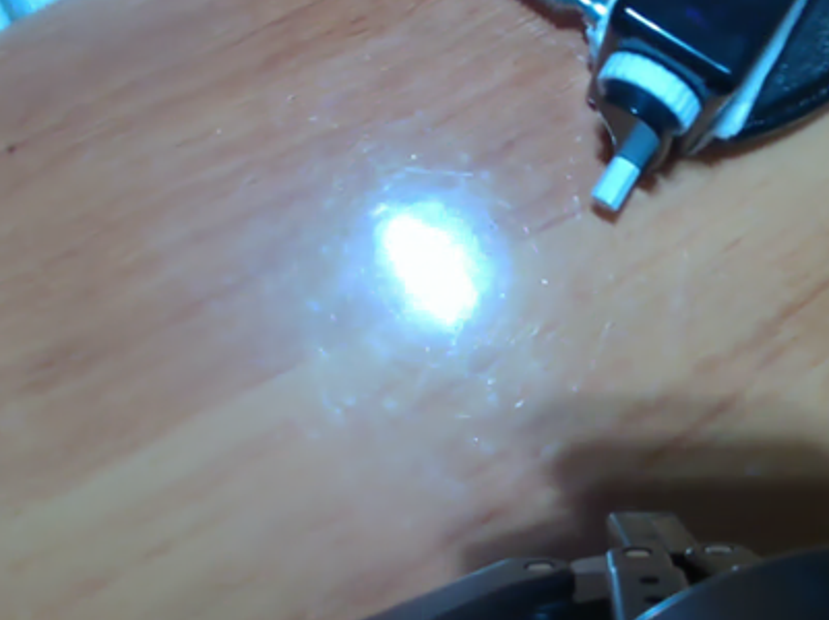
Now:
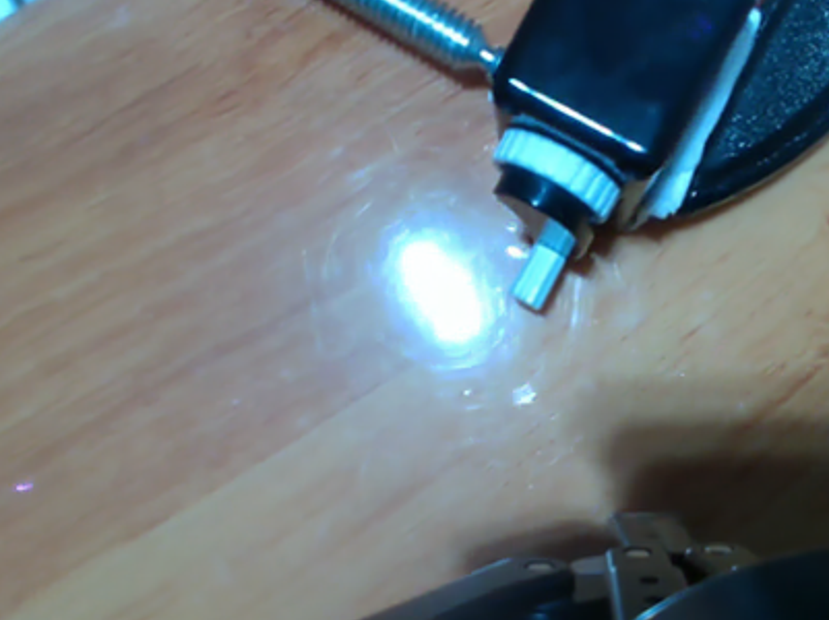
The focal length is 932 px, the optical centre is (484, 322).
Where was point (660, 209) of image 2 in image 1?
[723, 132]
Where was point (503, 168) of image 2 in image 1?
[609, 83]
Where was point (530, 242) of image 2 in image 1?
[605, 159]
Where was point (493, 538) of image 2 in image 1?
[557, 402]
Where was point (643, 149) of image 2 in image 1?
[728, 71]
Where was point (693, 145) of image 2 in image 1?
[755, 81]
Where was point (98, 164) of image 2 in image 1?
[244, 70]
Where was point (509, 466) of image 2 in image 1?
[575, 344]
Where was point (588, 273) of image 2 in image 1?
[651, 190]
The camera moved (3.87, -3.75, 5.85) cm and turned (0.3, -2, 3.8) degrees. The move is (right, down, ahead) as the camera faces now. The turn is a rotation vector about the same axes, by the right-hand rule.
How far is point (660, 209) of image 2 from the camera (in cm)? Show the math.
Same point in image 1: (723, 132)
Lens distortion: small
With the camera's turn undone = (723, 132) rotated by (-0.3, 2, -3.8) degrees = (745, 119)
Disparity in y = 119 − 209 = -90 px
Pixels from centre = 119 − 322 = -203 px
Depth = (focal length × move down − pixels from centre × move ahead) ÷ disparity = (932 × (-3.75) − (-203) × 5.85) ÷ (-90) = (-3495 − (-1187.55)) ÷ (-90) = -2307.45 ÷ (-90) = 25.6 cm
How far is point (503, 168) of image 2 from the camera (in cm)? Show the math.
Same point in image 1: (609, 83)
Lens distortion: small
With the camera's turn undone = (609, 83) rotated by (-0.3, 2, -3.8) degrees = (626, 78)
Disparity in x = 626 − 503 = 123 px
Pixels from centre = 626 − 484 = 142 px
Depth = (focal length × move right − pixels from centre × move ahead) ÷ disparity = (932 × 3.87 − 142 × 5.85) ÷ 123 = (3606.84 − 830.7) ÷ 123 = 2776.14 ÷ 123 = 22.6 cm
